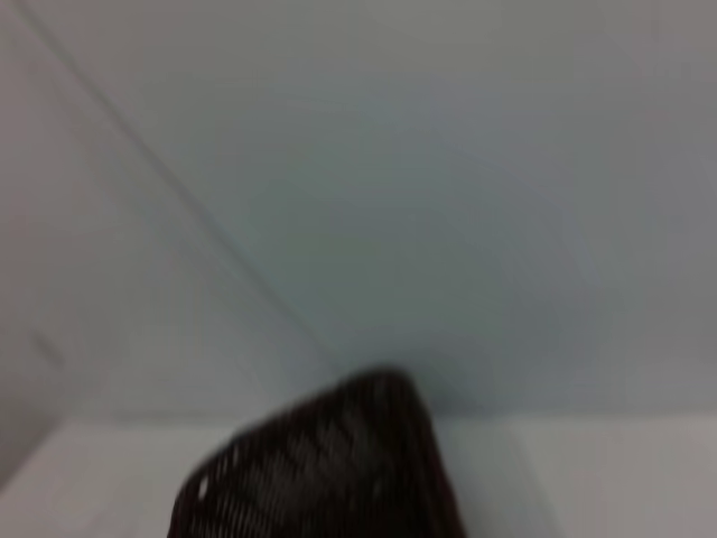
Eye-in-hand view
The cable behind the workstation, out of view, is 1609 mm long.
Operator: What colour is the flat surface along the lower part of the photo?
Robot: The flat surface is white.
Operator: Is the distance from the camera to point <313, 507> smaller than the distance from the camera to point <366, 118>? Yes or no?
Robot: no
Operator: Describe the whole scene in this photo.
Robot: A dark, textured object that looks like a woven basket rises from the bottom edge of a blurry view. It stands against a white surface, with a plain pale grey backdrop behind it. A faint diagonal line crosses the left side of the backdrop.
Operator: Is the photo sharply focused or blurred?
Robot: Blurred
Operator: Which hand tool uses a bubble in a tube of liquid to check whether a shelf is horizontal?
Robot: A spirit level
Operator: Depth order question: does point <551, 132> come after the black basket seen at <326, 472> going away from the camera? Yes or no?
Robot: no
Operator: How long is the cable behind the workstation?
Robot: The cable is 1609 mm long.
